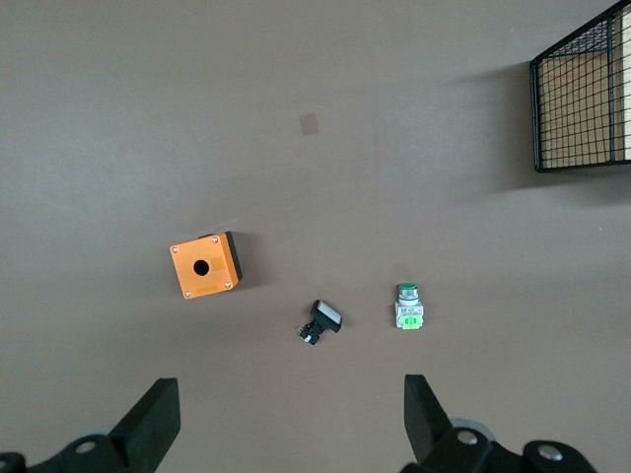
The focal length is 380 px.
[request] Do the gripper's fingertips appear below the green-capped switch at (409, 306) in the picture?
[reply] yes
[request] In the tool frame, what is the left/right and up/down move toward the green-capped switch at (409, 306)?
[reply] 0.142 m right, 0.068 m down
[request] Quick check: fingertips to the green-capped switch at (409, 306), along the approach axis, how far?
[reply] about 0.387 m
